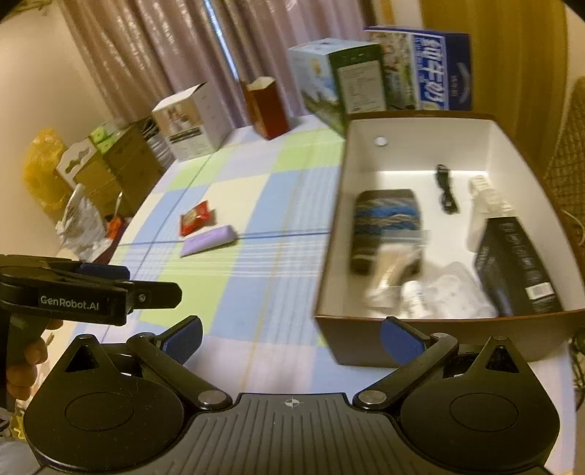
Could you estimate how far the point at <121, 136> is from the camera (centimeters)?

107.0

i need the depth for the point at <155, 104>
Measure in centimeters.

140.9

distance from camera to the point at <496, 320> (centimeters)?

13.9

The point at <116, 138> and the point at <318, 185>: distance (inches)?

51.5

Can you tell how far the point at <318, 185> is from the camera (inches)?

18.4

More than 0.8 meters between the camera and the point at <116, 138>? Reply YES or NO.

YES

